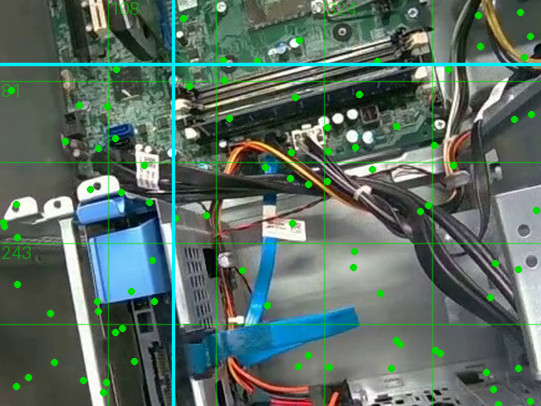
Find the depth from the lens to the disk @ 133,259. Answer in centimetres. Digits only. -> 18.2
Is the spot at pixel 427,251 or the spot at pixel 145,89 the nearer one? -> spot at pixel 427,251
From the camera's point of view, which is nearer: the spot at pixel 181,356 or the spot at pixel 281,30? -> spot at pixel 181,356
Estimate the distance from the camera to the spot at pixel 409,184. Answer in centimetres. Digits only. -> 32.0
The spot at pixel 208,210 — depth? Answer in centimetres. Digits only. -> 28.9
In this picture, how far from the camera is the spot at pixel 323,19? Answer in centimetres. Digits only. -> 33.0
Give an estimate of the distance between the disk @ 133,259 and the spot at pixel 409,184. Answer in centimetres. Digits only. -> 19.9
